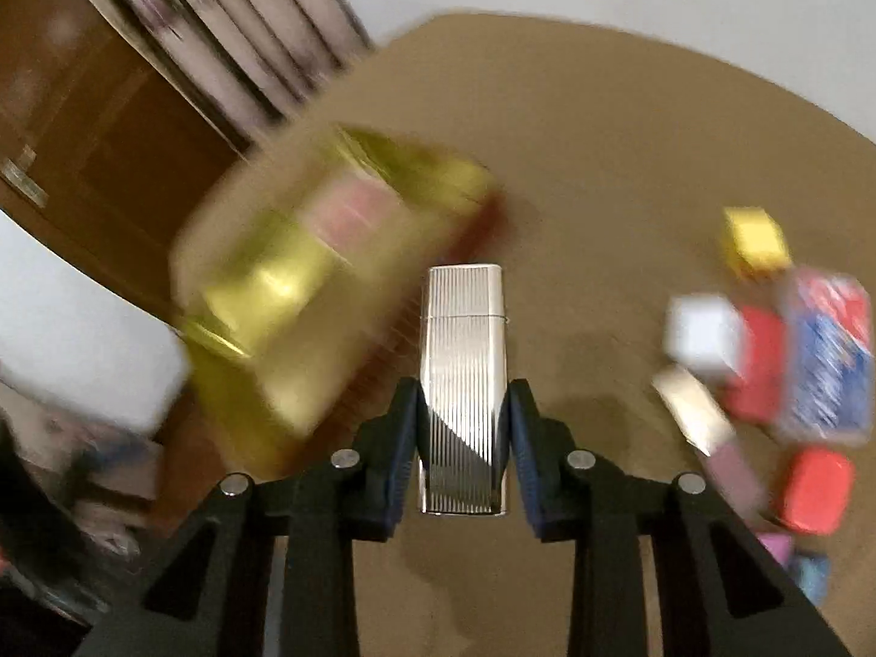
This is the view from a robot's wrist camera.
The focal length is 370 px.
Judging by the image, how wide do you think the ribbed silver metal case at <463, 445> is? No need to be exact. approximately 24mm
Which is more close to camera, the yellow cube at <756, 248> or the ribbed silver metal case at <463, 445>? the ribbed silver metal case
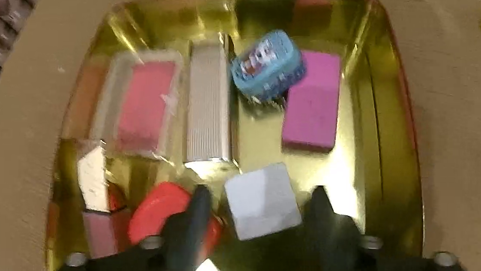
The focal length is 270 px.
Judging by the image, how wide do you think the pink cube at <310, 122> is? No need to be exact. approximately 28mm
